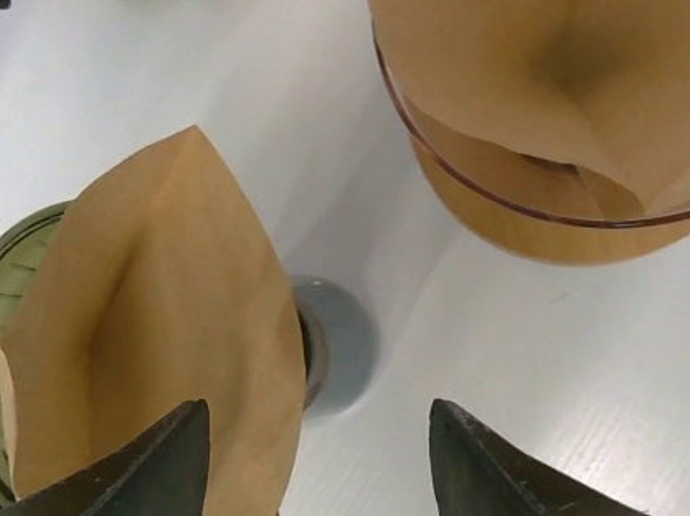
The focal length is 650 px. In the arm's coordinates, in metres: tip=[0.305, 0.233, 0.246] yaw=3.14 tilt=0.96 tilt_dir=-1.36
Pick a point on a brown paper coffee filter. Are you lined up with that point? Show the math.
Brown paper coffee filter: pixel (155, 307)
Spot straight below the gripper: (442, 384)
Gap right in the picture ≈ -0.049 m
Gap up in the picture ≈ 0.027 m
Picture right, in the arm's axes = (cos(yaw), sin(yaw)) = (cos(3.14), sin(3.14)) = (-1.000, 0.002)
Picture up, in the arm's axes = (-sin(yaw), cos(yaw)) = (-0.002, -1.000)
Move = gap right × picture right + gap up × picture up = -0.049 × (-1.000, 0.002) + 0.027 × (-0.002, -1.000) = (0.049, -0.027) m
Goal = tip + move = (0.305, 0.233) + (0.049, -0.027) = (0.354, 0.206) m
Length of the move = √(0.049² + (-0.027)²) = 0.056 m
Lined up (within 0.02 m)? 0.056 ≥ 0.02, so no
